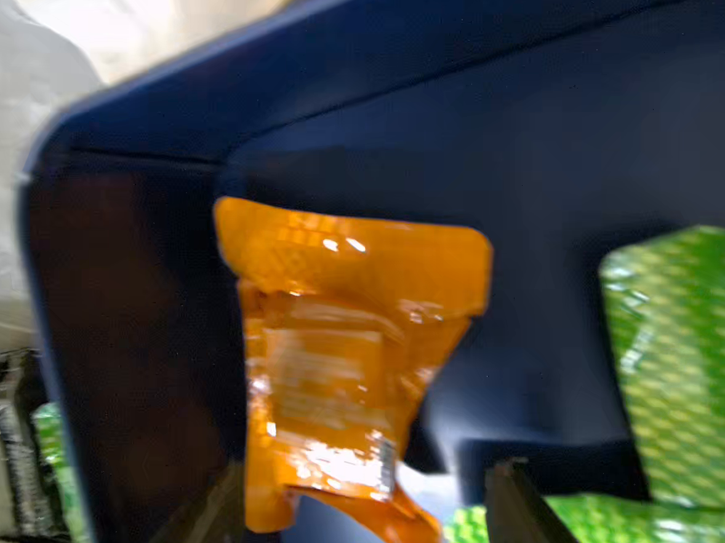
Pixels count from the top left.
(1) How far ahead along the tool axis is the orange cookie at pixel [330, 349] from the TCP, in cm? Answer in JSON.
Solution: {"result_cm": 1.9}
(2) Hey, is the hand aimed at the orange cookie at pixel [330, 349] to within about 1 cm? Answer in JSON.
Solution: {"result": false}
